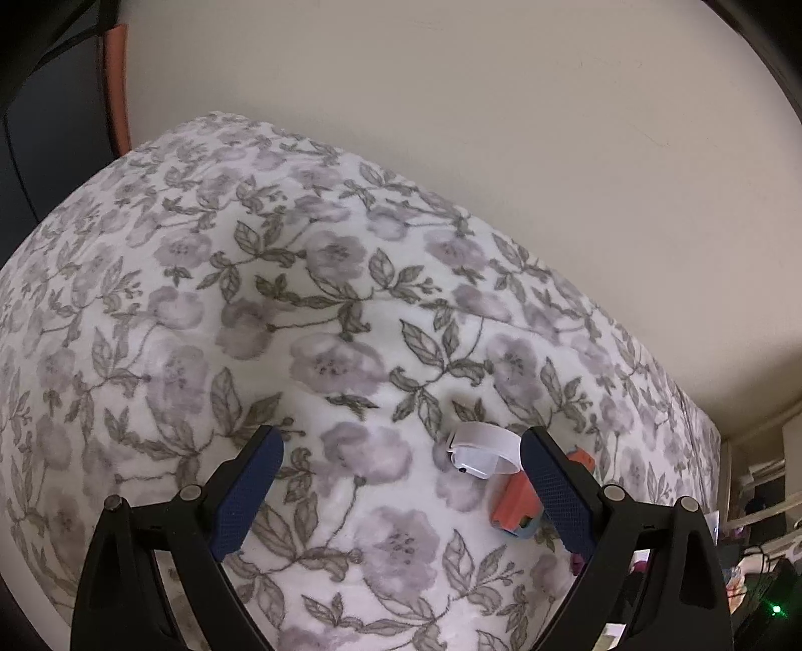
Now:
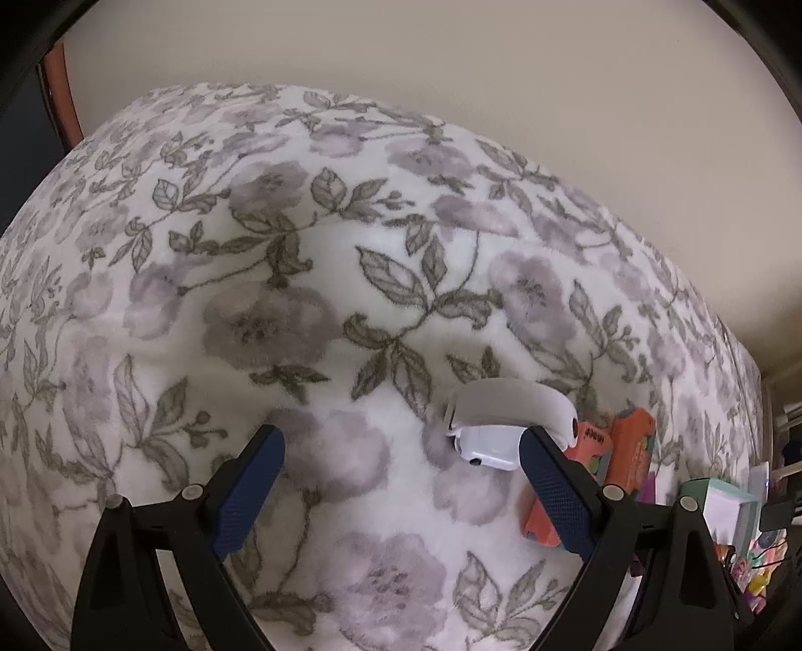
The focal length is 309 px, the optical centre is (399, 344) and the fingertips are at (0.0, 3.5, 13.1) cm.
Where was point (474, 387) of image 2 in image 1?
[467, 423]
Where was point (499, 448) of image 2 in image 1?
[479, 463]
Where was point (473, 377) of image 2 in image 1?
[468, 417]
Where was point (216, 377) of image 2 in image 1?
[300, 396]
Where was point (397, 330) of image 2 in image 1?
[423, 381]
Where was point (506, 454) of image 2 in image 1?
[483, 468]
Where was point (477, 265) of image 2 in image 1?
[479, 342]
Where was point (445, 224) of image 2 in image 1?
[461, 310]
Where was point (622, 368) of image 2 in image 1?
[574, 422]
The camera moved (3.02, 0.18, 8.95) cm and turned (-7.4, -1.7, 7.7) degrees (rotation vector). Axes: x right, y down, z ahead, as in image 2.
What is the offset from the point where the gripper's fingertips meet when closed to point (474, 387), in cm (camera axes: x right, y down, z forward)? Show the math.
In image 1: (467, 423)
Lens distortion: too large to triangulate
Estimated depth ≈ 13.0 cm
Right of the camera = (x − centre x) × depth / focal length = (474 − 399) × 13.0 / 309 = 3.2 cm
Down from the camera = (y − centre y) × depth / focal length = (387 − 344) × 13.0 / 309 = 1.8 cm
Offset = (right, down, depth) − fingertips = (3.2, 1.8, 13.0) − (0.0, 3.5, 13.1) = (3.2, -1.7, -0.1) cm
Between the fingers? maybe
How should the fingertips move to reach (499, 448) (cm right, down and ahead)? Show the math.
In image 1: (479, 463)
Lens distortion: too large to triangulate
Estimated depth ≈ 14.0 cm
Right of the camera ≈ 4.9 cm
Down from the camera ≈ 5.1 cm
Offset = (right, down, depth) − fingertips = (4.9, 5.1, 14.0) − (0.0, 3.5, 13.1) = (4.9, 1.6, 0.9) cm
Between the fingers? maybe
